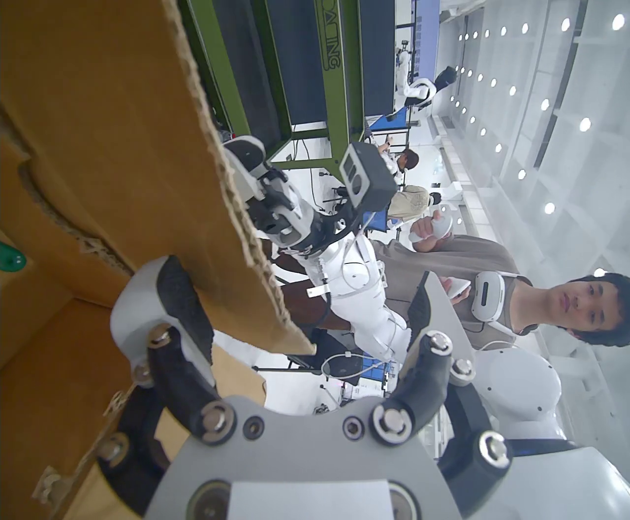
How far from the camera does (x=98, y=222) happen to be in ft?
0.367

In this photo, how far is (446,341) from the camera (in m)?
0.079

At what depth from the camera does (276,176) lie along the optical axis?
245 millimetres

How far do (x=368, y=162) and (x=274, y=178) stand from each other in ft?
0.309

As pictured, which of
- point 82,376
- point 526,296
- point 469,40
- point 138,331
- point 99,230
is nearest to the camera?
point 138,331

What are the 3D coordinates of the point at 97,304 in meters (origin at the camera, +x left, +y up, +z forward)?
(0.205, -0.042, 0.220)

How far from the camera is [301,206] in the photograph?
257mm

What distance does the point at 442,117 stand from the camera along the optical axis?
6164mm

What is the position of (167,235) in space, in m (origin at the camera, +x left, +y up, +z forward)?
(0.060, 0.012, 0.100)

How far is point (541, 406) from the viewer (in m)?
0.328

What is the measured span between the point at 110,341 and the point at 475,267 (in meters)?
0.966

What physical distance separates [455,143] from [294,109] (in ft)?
21.732

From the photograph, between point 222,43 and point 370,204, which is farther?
point 222,43

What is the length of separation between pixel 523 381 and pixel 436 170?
251.27 inches

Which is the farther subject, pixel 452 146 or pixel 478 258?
pixel 452 146

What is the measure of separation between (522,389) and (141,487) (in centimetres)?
50.9

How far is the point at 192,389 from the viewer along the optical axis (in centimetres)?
6.5

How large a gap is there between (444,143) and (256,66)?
6.659 meters

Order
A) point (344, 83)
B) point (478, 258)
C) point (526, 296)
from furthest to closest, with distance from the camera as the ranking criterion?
1. point (478, 258)
2. point (526, 296)
3. point (344, 83)

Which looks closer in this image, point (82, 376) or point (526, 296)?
point (82, 376)

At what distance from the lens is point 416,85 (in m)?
2.616

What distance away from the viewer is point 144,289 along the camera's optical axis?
8.1 centimetres

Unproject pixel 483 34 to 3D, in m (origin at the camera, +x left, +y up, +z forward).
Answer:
(-4.012, 5.161, 4.755)
